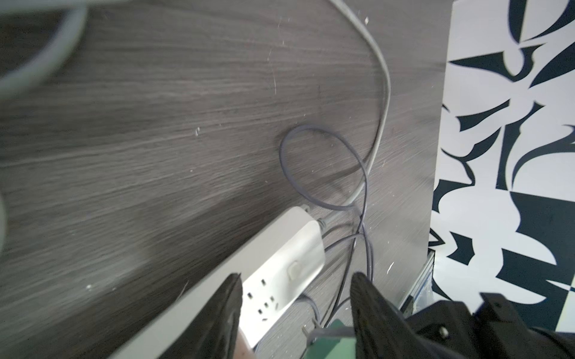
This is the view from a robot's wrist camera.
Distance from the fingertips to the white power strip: 6.1 centimeters.
